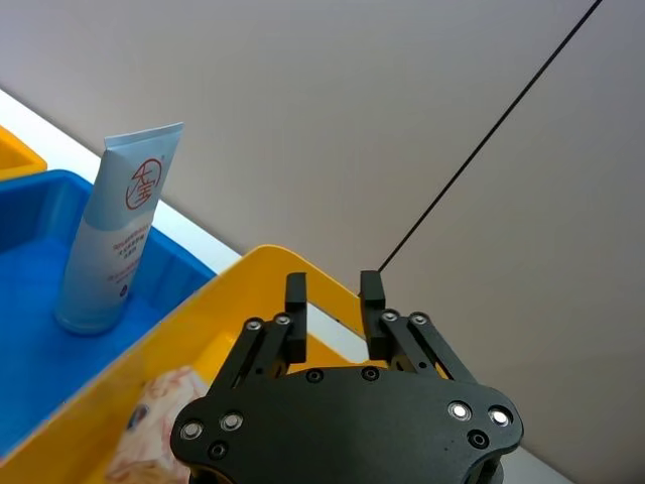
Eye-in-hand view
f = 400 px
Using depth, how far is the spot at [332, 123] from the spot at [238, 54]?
120 mm
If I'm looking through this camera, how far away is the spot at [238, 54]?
405 mm
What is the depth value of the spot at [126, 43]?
434 mm
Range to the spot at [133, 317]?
332 mm
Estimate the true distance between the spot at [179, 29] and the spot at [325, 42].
160 mm
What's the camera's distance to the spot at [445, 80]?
356 mm
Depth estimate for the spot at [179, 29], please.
412 mm
